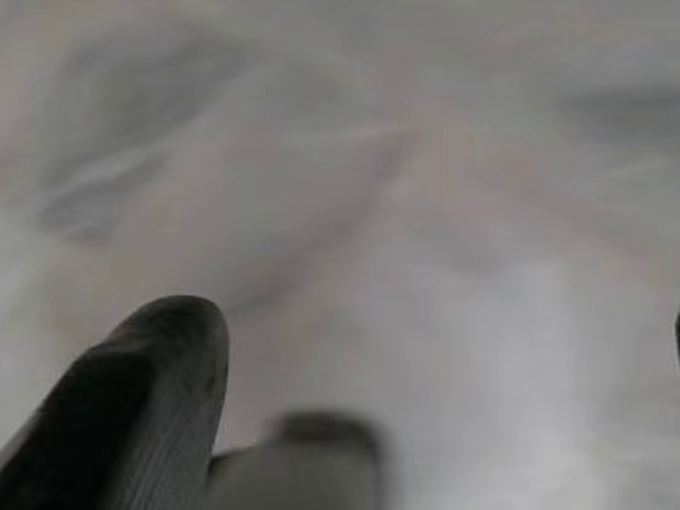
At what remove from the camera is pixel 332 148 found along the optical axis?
74.1cm

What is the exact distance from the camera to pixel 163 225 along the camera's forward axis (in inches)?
29.38

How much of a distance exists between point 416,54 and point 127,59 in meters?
0.318

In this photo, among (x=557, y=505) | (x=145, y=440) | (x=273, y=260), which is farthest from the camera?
(x=273, y=260)

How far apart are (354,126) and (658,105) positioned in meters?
0.329

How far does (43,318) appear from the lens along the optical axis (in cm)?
75.6

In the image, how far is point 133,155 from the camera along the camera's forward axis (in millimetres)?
764

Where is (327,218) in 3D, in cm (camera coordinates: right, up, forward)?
(-1.3, 3.7, 72.6)

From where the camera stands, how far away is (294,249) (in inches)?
28.46

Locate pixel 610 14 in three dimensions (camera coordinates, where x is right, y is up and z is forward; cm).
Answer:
(29.7, 26.4, 75.7)

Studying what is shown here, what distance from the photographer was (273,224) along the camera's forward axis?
0.731m

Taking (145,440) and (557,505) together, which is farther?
(557,505)

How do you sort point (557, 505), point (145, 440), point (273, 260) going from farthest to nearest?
point (273, 260), point (557, 505), point (145, 440)

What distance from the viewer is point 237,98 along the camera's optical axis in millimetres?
759

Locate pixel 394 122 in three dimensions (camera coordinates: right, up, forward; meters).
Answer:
(0.058, 0.140, 0.744)

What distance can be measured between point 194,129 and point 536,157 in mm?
366

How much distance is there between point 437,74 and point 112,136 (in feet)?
1.178

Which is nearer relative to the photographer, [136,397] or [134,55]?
[136,397]

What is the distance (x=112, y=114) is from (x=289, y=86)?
0.197 metres

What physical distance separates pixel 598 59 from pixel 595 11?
56 mm

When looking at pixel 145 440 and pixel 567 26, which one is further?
pixel 567 26

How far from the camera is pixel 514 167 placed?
72.9 centimetres

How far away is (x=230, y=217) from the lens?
2.420 feet
